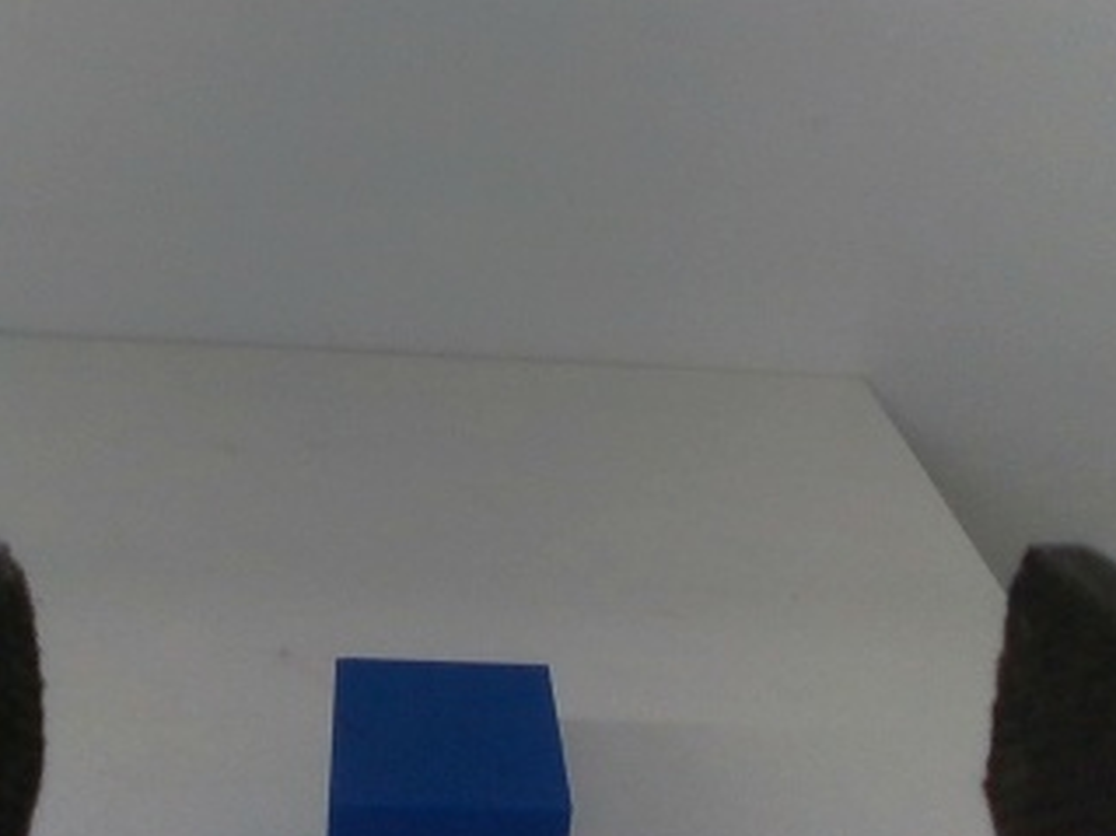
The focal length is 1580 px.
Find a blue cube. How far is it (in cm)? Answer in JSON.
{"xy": [446, 757], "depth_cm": 33.8}
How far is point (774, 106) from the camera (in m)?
0.650
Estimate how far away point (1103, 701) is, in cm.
10.1
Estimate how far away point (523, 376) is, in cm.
66.6
